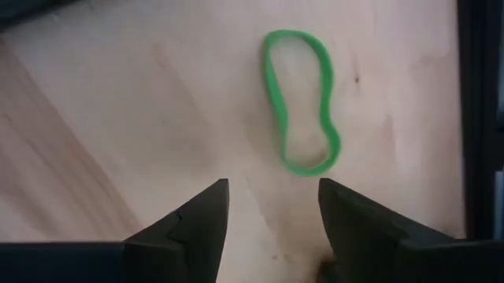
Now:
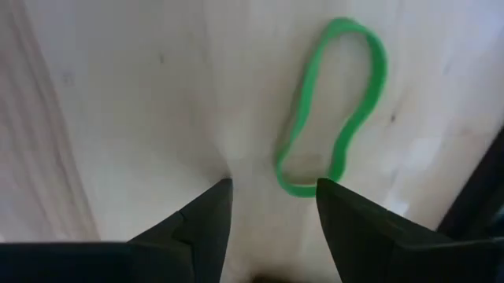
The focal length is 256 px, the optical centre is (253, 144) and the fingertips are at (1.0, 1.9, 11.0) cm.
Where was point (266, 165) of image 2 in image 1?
[276, 161]
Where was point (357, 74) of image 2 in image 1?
[307, 65]
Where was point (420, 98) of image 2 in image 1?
[369, 55]
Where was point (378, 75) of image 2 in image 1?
[324, 60]
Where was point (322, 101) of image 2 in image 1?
[291, 93]
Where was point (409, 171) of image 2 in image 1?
[400, 112]
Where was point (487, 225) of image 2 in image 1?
[495, 126]
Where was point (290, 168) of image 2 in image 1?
[297, 155]
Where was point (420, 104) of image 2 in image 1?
[373, 59]
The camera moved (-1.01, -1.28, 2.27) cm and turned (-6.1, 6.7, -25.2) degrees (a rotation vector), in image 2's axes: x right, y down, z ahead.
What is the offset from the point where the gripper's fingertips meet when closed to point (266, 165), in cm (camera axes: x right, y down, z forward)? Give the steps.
Match in image 1: (276, 161)
Lens distortion: small
Without the rotation = (276, 161) rotated by (6.1, -6.7, 25.2) degrees = (243, 136)
Parallax in y = 136 − 165 = -29 px
Pixels from centre = 136 − 144 = -8 px
Depth = (focal length × move down − pixels from centre × move ahead) / parallax = (256 × (-1.28) − (-8) × 2.27) / (-29) = (-327.68 − (-18.16)) / (-29) = -309.52 / (-29) = 10.7 cm
Right of the camera = (x − centre x) × depth / focal length = (266 − 253) × 10.7 / 256 = 0.5 cm
Down from the camera = (y − centre y) × depth / focal length = (165 − 144) × 10.7 / 256 = 0.9 cm
Offset = (right, down, depth) − fingertips = (0.5, 0.9, 10.7) − (1.0, 1.9, 11.0) = (-0.5, -1.0, -0.3) cm
Between the fingers? maybe
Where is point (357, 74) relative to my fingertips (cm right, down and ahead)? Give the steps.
Match in image 1: (307, 65)
Lens distortion: small
Without the rotation = (307, 65) rotated by (6.1, -6.7, 25.2) degrees = (313, 62)
Parallax in x = 313 − 357 = -44 px
Pixels from centre = 313 − 253 = 60 px
Depth = (focal length × move right − pixels from centre × move ahead) / parallax = (256 × (-1.01) − 60 × 2.27) / (-44) = (-258.56 − 136.2) / (-44) = -394.76 / (-44) = 9.0 cm
Right of the camera = (x − centre x) × depth / focal length = (357 − 253) × 9.0 / 256 = 3.7 cm
Down from the camera = (y − centre y) × depth / focal length = (74 − 144) × 9.0 / 256 = -2.5 cm
Offset = (right, down, depth) − fingertips = (3.7, -2.5, 9.0) − (1.0, 1.9, 11.0) = (2.7, -4.4, -2.0) cm
Between the fingers? no
